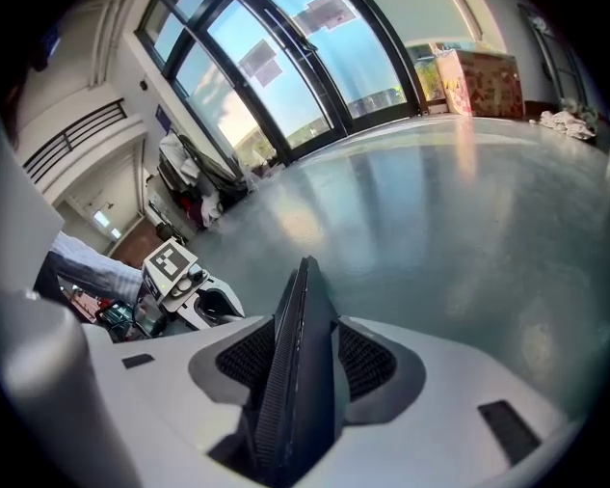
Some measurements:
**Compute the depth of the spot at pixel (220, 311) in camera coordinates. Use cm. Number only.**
25.7

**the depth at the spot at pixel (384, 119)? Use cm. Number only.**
109.3

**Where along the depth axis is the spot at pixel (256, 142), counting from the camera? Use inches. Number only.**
68.0

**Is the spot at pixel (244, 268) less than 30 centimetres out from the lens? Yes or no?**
no

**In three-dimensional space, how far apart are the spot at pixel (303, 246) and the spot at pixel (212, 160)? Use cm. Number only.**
211.0

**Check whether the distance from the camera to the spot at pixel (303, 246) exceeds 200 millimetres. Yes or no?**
yes

